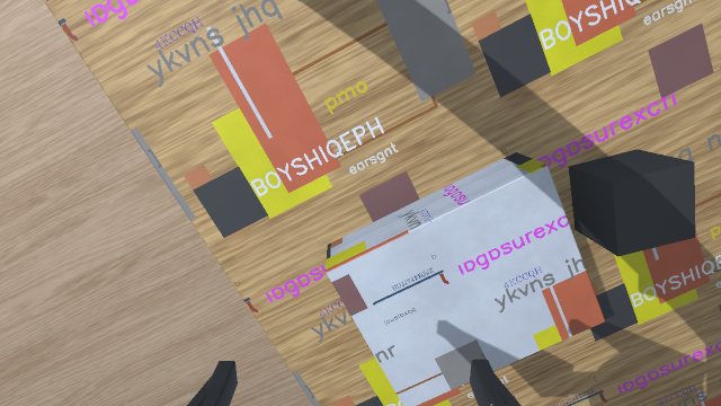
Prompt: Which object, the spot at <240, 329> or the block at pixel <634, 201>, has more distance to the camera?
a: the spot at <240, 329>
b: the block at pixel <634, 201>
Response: a

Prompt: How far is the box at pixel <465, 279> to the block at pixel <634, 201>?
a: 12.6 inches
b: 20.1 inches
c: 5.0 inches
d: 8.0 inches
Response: c

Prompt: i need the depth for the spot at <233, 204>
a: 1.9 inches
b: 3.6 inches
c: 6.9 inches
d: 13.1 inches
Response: d

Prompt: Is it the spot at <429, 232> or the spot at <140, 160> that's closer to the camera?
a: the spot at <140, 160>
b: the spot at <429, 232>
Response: b

